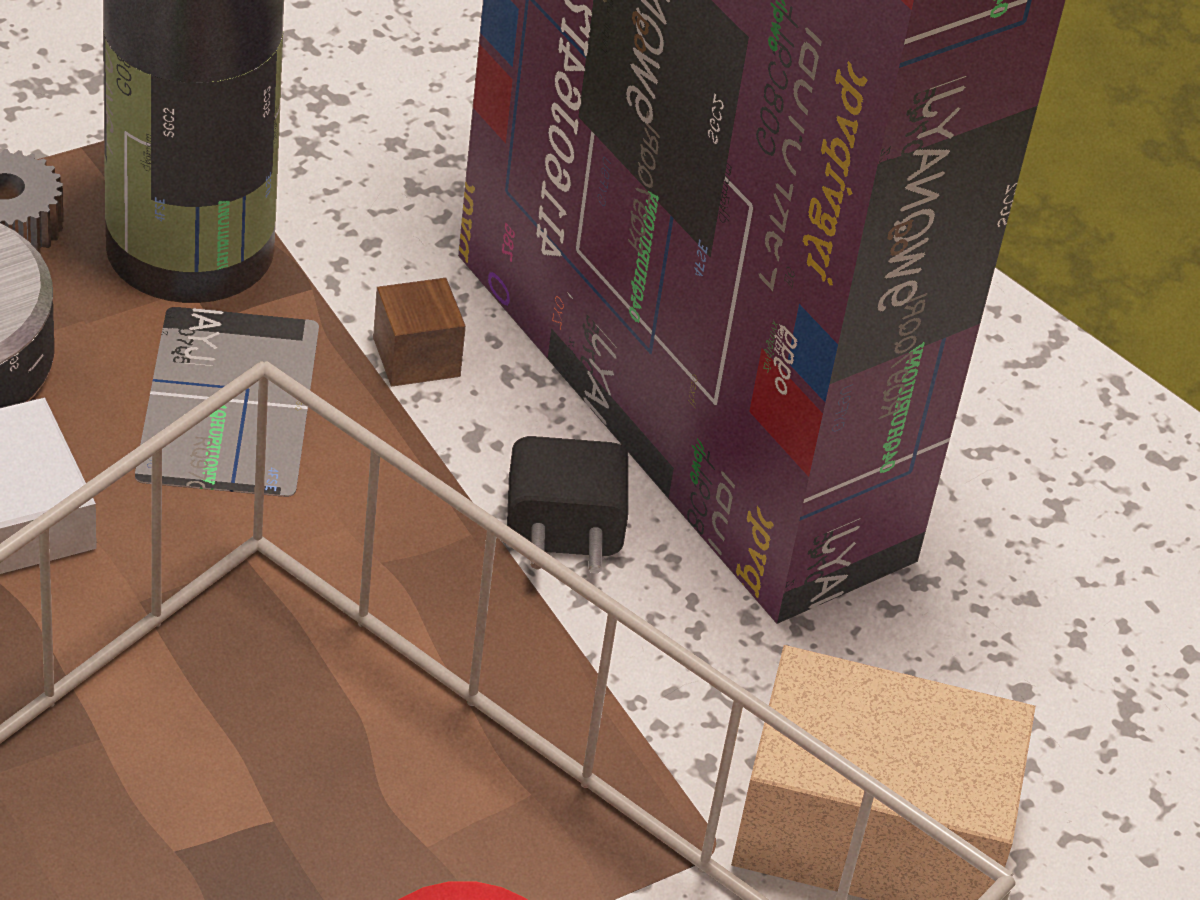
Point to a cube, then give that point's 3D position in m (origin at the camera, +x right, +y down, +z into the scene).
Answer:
(418,331), at (-0.062, -0.041, 1.065)

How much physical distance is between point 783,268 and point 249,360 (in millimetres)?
227

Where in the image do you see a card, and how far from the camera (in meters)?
[230,432], 1.055 meters

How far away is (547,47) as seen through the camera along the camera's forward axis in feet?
3.35

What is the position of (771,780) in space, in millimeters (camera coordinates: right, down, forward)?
(51, 98, 919)

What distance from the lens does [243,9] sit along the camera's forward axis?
3.345 ft

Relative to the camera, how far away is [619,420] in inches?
41.98

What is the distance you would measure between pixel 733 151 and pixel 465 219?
193 mm

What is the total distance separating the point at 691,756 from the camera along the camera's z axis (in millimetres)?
979

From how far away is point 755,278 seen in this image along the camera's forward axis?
0.96 m

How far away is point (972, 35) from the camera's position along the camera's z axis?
864 millimetres

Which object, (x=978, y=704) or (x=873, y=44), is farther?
(x=978, y=704)

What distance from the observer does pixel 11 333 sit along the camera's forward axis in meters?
1.03

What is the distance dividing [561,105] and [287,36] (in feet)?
0.72

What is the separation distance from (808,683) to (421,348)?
0.21 metres

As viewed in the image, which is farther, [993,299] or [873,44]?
[993,299]

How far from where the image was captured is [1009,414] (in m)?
1.10

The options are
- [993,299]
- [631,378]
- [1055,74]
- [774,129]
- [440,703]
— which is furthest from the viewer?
[1055,74]

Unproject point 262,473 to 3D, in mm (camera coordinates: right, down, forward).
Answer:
(-108, 8, 994)
